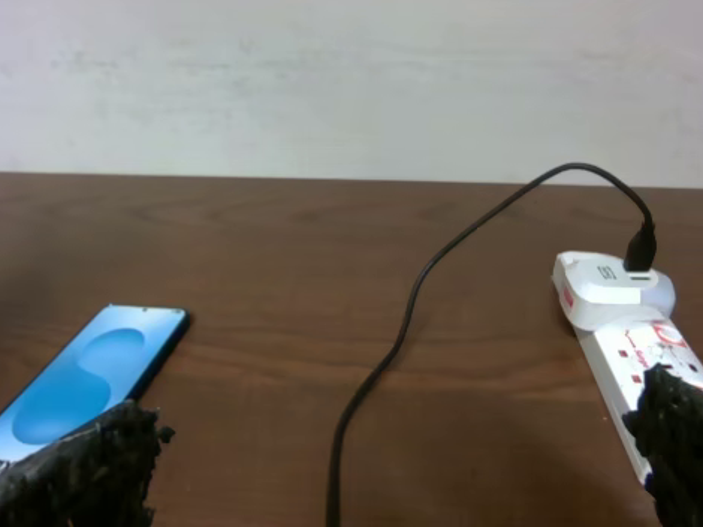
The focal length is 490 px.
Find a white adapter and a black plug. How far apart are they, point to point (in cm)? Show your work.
White adapter: at (615, 301), depth ≈ 31.6 cm
Black plug: at (642, 247), depth ≈ 32.5 cm
Offset across the image ≈ 4.2 cm
Depth offset = 32.5 - 31.6 = 0.9 cm
Straight-line distance = sqrt(offset across the image^2 + depth offset^2) = sqrt(4.2^2 + 0.9^2) = 4.3 cm
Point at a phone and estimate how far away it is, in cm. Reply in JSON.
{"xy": [100, 372], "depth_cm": 32.2}
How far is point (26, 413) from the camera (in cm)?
29.3
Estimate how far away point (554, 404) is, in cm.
30.8
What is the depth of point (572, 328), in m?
0.370
